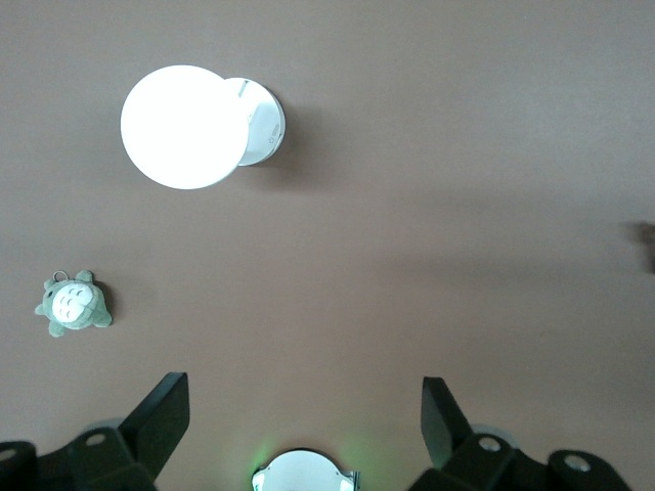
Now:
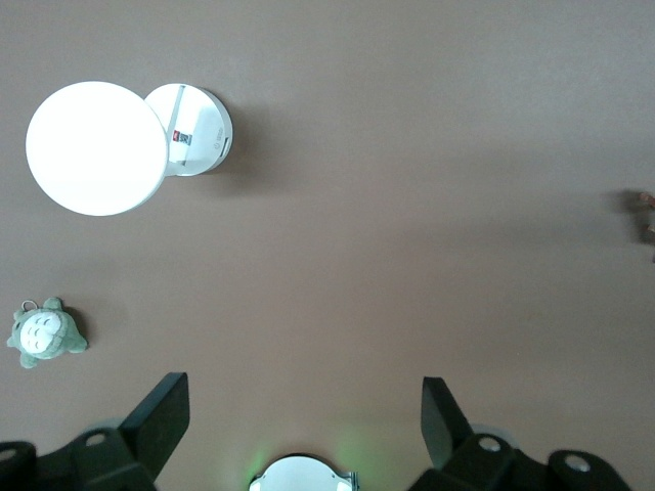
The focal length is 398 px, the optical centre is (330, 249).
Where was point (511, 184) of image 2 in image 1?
[538, 206]
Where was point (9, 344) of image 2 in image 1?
[38, 312]
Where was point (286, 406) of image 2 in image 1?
[298, 399]
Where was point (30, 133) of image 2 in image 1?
[126, 108]
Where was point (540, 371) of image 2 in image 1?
[546, 387]
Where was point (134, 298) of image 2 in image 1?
[165, 279]
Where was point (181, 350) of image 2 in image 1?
[204, 334]
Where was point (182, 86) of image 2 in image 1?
[246, 81]
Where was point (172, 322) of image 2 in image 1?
[199, 306]
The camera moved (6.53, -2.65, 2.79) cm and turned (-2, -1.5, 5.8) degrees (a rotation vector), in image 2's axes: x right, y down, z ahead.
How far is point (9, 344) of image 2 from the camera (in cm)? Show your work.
In image 1: (38, 312)
Lens distortion: small
Without the rotation = (38, 312) rotated by (2, 1.5, -5.8) degrees = (62, 325)
Disparity in x = 62 - 9 = 53 px
Pixels from centre = 62 - 330 = -268 px
Depth = (focal length * move right - pixels from centre * move ahead) / disparity = (398 * 6.53 - (-268) * 2.79) / 53 = (2598.94 - (-747.72)) / 53 = 3346.66 / 53 = 63.1 cm
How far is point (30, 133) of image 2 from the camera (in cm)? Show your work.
In image 1: (126, 108)
Lens distortion: small
Without the rotation = (126, 108) rotated by (2, 1.5, -5.8) degrees = (123, 115)
Disparity in x = 123 - 30 = 93 px
Pixels from centre = 123 - 330 = -207 px
Depth = (focal length * move right - pixels from centre * move ahead) / disparity = (398 * 6.53 - (-207) * 2.79) / 93 = (2598.94 - (-577.53)) / 93 = 3176.47 / 93 = 34.2 cm
